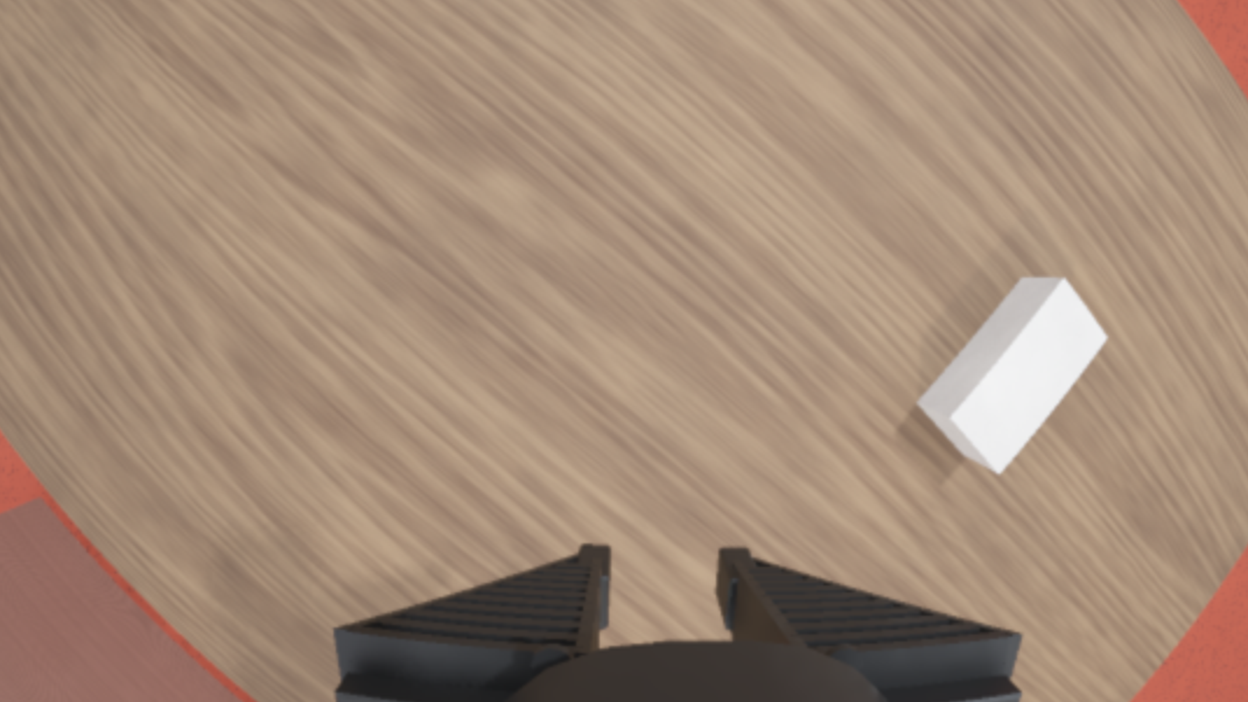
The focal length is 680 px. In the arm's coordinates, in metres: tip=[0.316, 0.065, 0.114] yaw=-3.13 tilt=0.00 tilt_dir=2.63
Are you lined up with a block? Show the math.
Block: pixel (1013, 371)
Spot straight below the gripper: (644, 424)
Error right in the image: about 0.152 m
Error up in the image: about 0.032 m
Image right, in the arm's axes = (cos(yaw), sin(yaw)) = (cos(-3.13), sin(-3.13)) = (-1.000, -0.012)
Image up, in the arm's axes = (-sin(yaw), cos(yaw)) = (0.012, -1.000)
Move = error right * image right + error up * image up = 0.152 * (-1.000, -0.012) + 0.032 * (0.012, -1.000) = (-0.152, -0.034) m
Goal = tip + move = (0.316, 0.065) + (-0.152, -0.034) = (0.164, 0.031) m
Distance to move = sqrt((-0.152)^2 + (-0.034)^2) = 0.156 m
Lined up (within 0.02 m)? 0.156 >= 0.02, so no
